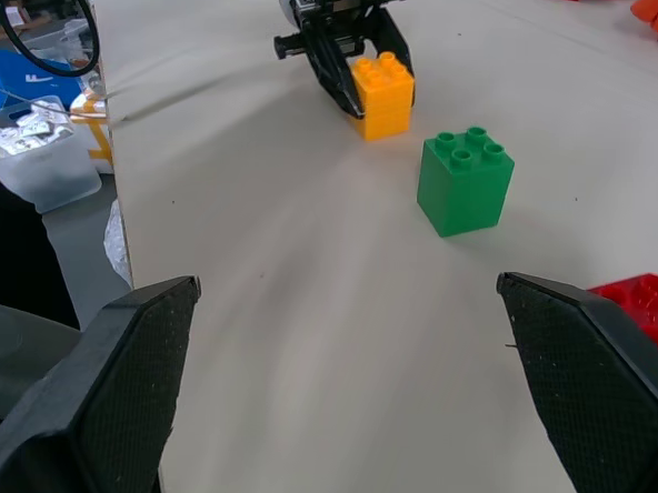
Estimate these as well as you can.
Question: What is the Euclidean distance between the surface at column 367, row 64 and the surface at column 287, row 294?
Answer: 15.5 cm

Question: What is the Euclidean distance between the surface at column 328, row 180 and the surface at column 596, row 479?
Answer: 20.5 cm

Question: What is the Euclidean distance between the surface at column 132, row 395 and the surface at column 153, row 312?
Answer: 1.5 cm

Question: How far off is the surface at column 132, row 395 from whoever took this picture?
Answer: 6.7 cm

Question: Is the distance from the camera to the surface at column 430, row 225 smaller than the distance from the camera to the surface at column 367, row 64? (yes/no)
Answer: yes

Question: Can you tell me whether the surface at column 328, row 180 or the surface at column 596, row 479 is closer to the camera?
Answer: the surface at column 596, row 479

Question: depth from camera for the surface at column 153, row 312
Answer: 7.6 cm

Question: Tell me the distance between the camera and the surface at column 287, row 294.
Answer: 19.6 cm

